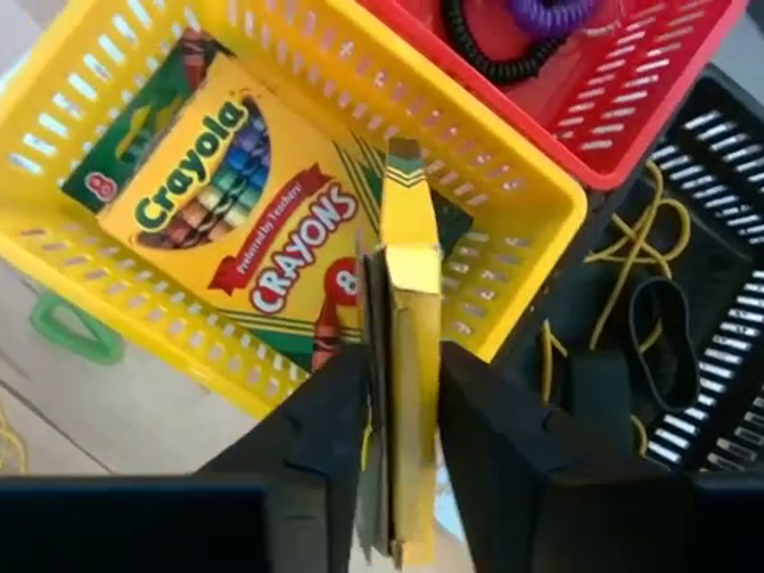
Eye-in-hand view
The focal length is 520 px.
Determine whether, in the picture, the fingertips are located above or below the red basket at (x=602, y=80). The fingertips appear below the red basket at (x=602, y=80) in the picture.
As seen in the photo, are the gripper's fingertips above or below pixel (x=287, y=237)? In the photo, the gripper's fingertips are below pixel (x=287, y=237).
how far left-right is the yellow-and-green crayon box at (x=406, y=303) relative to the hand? 0.3 centimeters left, approximately.
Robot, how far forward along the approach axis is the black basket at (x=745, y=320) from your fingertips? Roughly 10.7 centimeters.
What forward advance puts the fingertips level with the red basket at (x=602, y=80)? 12.8 centimeters more.
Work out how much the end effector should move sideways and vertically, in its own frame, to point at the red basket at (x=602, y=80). The in-plane displacement from the gripper axis to the red basket at (x=602, y=80) amounts to 8.7 centimeters right and 6.0 centimeters up.
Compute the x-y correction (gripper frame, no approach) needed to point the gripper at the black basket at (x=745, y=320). The gripper should go 15.6 centimeters right and 3.7 centimeters down.
